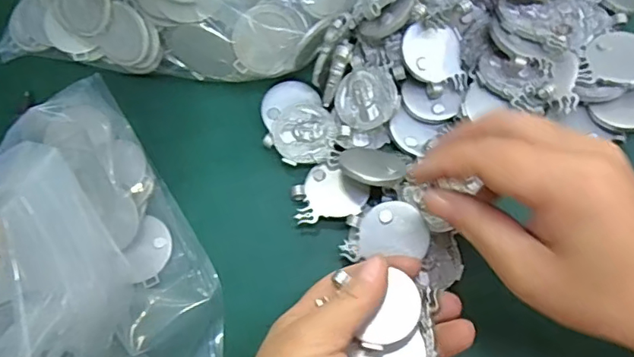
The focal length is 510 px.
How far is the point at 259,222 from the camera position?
315 millimetres

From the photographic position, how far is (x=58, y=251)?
184 millimetres

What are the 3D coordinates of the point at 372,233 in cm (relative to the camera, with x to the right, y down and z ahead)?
(3.1, 3.1, 29.1)

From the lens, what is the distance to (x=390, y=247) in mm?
287

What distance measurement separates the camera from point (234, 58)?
1.016 feet

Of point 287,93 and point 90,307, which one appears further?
point 287,93

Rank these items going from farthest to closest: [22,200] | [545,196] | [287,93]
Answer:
[287,93], [545,196], [22,200]

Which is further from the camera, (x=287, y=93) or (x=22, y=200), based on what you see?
(x=287, y=93)

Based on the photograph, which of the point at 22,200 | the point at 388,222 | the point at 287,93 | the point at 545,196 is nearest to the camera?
the point at 22,200

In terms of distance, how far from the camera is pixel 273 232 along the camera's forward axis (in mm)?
313

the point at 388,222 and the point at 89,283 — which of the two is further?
the point at 388,222

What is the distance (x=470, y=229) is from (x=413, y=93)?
122 millimetres

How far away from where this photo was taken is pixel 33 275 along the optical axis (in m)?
0.177

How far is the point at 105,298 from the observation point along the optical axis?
0.666 ft

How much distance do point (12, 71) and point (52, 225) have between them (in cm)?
21.9

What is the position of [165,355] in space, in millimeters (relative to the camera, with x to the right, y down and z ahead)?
(-82, 96, 279)

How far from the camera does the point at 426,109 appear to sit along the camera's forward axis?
1.045 ft

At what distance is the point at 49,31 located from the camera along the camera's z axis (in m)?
0.339

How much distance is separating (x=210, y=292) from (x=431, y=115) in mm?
170

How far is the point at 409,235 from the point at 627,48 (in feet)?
0.582

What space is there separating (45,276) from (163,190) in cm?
14.1

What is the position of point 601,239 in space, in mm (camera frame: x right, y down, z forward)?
(104, 22, 189)

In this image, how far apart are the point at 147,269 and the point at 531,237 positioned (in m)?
0.210
